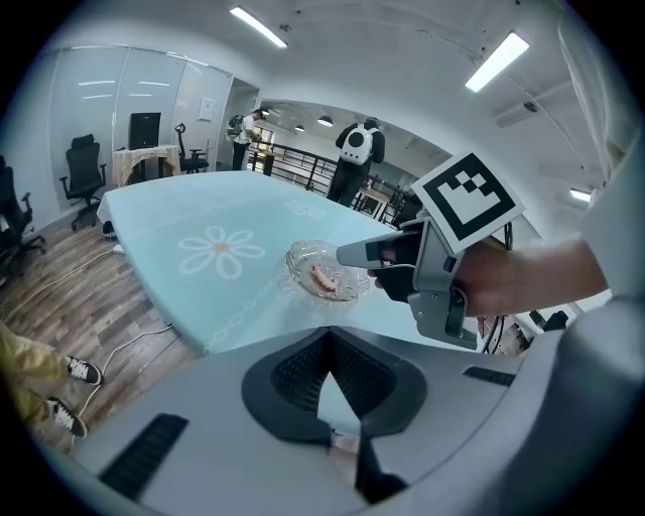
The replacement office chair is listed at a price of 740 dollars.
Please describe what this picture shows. A wide-angle view of an indoor room shows a hand-held device with a black-and-white marker beside a clear glass dish on a table with a light blue floral cloth, with people and office chairs in the background.
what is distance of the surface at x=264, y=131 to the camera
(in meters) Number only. 3.624
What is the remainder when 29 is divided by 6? Five
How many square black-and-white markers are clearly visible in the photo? One marker
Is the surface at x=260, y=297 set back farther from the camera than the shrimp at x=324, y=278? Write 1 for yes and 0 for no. 0
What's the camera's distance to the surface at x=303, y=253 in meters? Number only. 0.301
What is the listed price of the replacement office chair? 740 dollars
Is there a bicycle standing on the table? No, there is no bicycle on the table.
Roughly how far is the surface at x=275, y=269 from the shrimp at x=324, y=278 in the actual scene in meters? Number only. 0.085
